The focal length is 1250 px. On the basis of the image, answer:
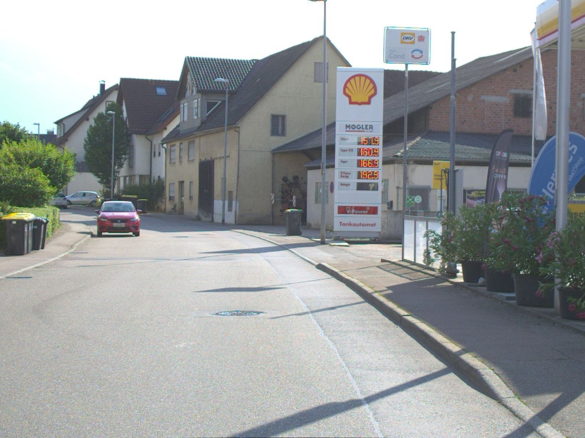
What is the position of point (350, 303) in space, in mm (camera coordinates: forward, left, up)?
(18502, -854, -1240)

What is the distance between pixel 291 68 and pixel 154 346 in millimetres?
62783

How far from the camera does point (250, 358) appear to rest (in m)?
12.1

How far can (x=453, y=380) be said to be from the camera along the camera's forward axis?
423 inches

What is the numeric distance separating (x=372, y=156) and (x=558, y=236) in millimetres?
29276

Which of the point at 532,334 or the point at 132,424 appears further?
the point at 532,334

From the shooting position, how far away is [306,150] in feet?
238

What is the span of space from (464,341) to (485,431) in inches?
170

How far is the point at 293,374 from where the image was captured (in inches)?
439

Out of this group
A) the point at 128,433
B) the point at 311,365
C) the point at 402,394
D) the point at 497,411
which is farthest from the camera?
the point at 311,365

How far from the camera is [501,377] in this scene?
10112mm

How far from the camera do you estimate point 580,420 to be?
8.51 meters

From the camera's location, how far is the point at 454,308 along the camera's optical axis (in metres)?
16.3

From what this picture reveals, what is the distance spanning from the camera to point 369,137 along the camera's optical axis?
4481 cm

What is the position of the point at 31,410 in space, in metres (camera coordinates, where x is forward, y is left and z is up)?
(9.14, 1.91, -1.39)

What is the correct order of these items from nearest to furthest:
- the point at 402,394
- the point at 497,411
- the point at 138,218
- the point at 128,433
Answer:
the point at 128,433 → the point at 497,411 → the point at 402,394 → the point at 138,218

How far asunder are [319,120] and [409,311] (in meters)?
57.0

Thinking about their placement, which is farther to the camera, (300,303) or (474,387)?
(300,303)

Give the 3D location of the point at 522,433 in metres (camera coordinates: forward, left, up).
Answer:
(8.25, -1.51, -1.40)

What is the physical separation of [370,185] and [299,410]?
35903 millimetres

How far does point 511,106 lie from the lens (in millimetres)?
61960

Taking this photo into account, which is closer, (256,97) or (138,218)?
(138,218)

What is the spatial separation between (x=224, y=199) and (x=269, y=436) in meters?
69.6
